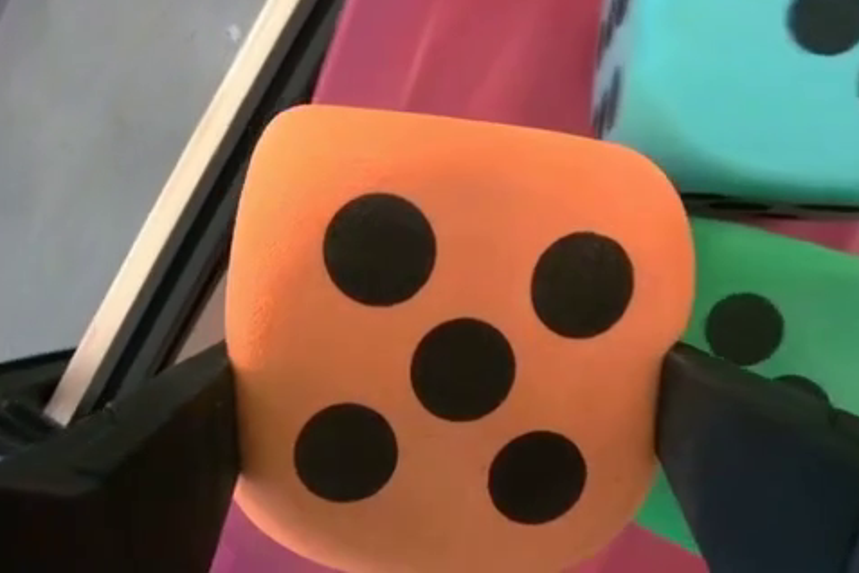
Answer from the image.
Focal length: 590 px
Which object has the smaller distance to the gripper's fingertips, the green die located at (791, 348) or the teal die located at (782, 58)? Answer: the green die
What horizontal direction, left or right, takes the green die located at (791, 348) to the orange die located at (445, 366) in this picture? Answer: left
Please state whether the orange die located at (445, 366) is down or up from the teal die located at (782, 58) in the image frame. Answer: down
